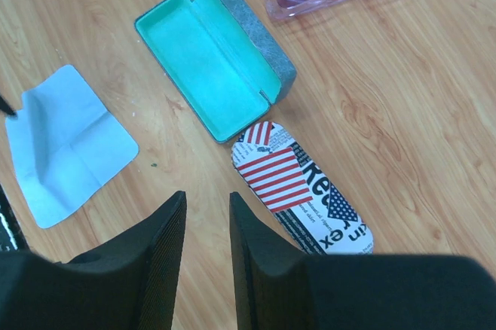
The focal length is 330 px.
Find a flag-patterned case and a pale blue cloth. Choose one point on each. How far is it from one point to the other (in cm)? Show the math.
Flag-patterned case: pixel (289, 184), depth ≈ 29.2 cm
Pale blue cloth: pixel (72, 145), depth ≈ 34.3 cm
Difference in the image plane ≈ 22.2 cm
Depth difference = 34.3 − 29.2 = 5.1 cm
Total distance = √(difference in the image plane² + depth difference²) = √(22.2² + 5.1²) = 22.8 cm
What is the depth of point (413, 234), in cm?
31.8
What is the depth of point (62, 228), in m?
0.334
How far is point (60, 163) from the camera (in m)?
0.342
